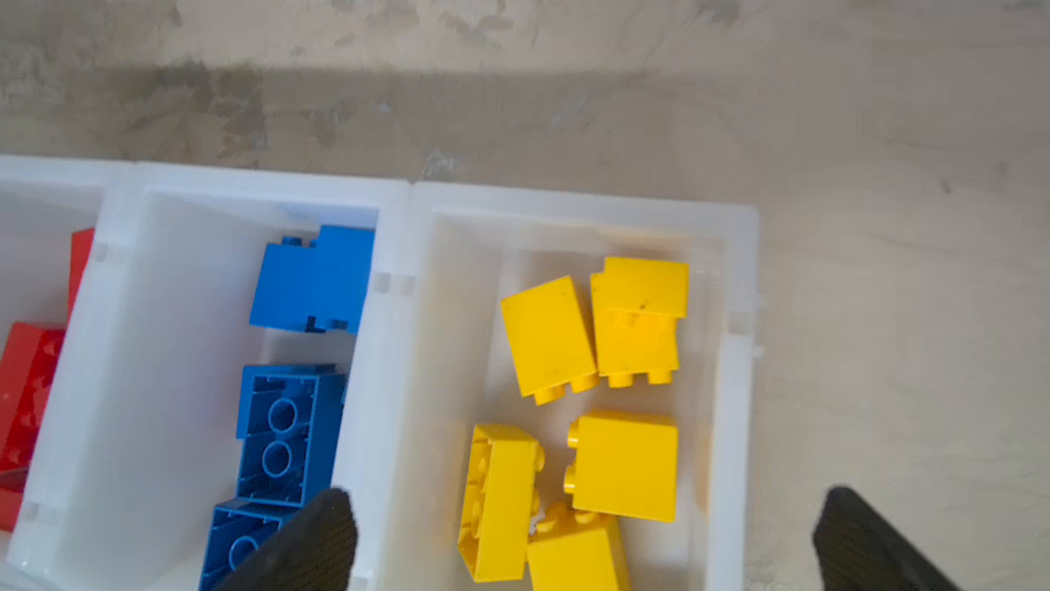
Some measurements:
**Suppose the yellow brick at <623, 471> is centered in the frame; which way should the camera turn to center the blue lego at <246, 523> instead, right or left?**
left

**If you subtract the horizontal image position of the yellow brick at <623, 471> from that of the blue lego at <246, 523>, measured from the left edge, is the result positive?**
no

